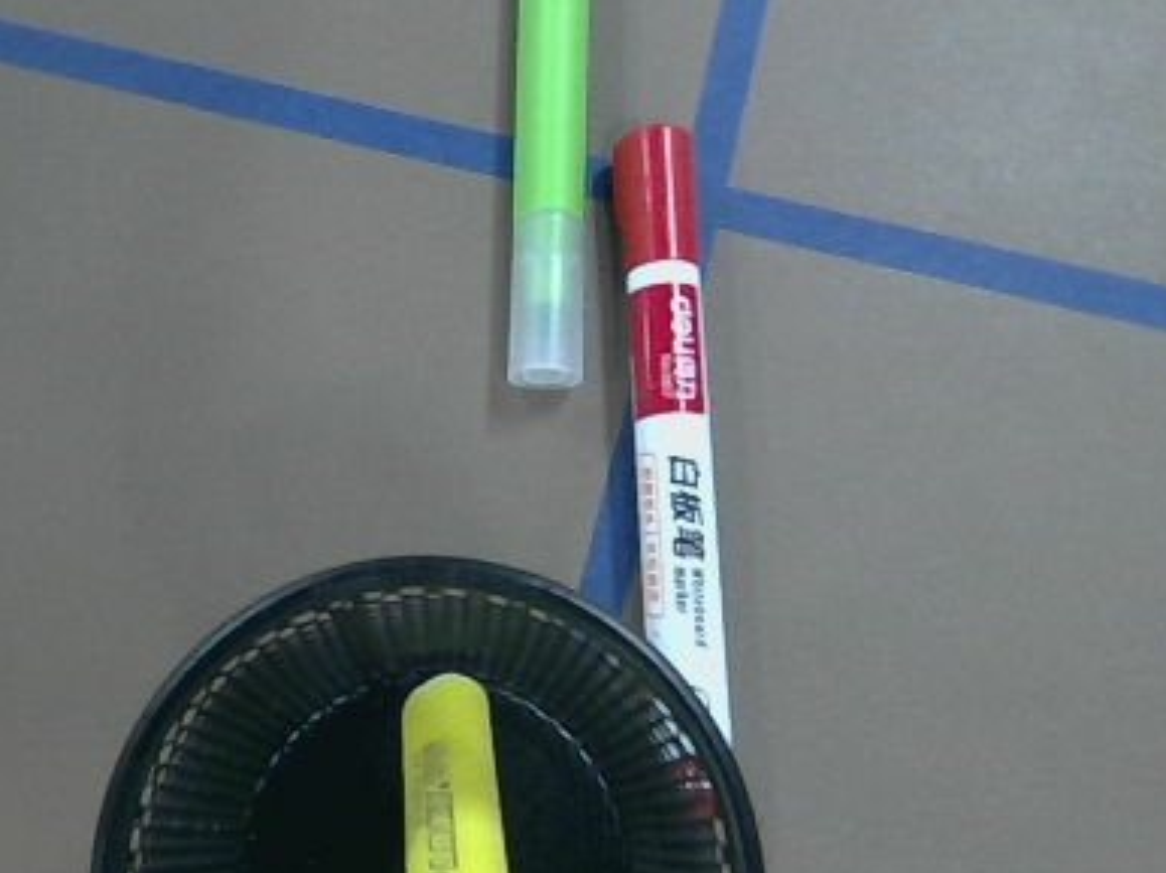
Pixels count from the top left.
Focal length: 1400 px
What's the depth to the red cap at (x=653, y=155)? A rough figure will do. around 12 in
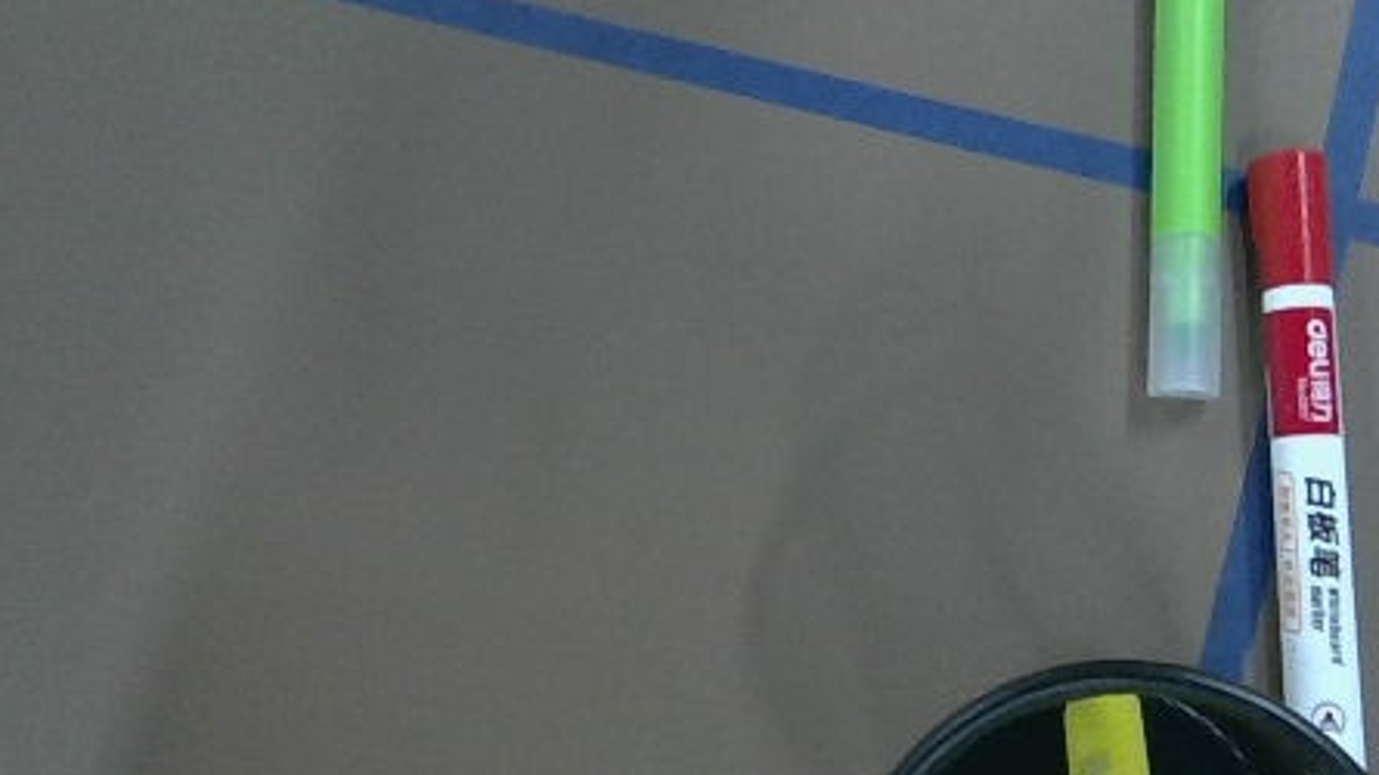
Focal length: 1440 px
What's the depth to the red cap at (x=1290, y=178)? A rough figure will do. around 12 in
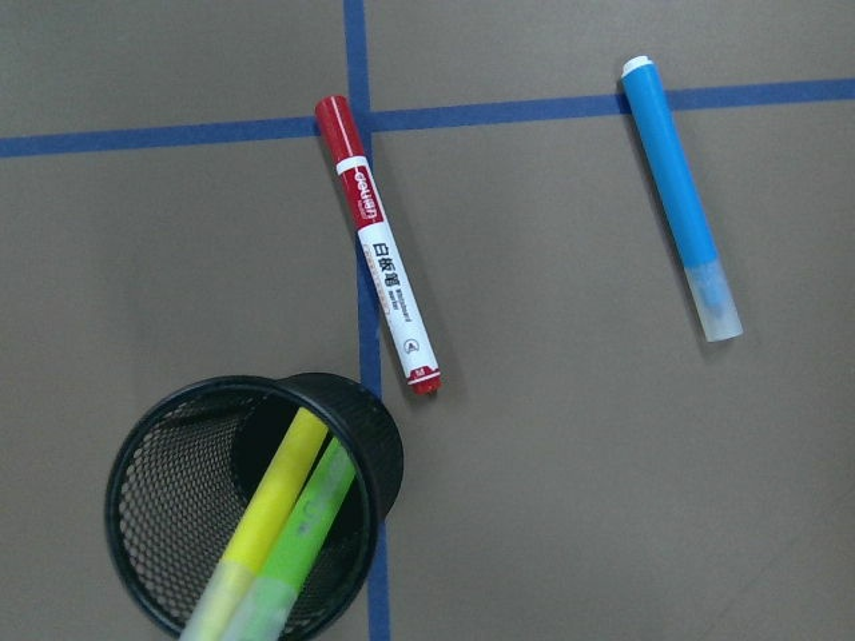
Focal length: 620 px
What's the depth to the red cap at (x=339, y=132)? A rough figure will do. around 11 in
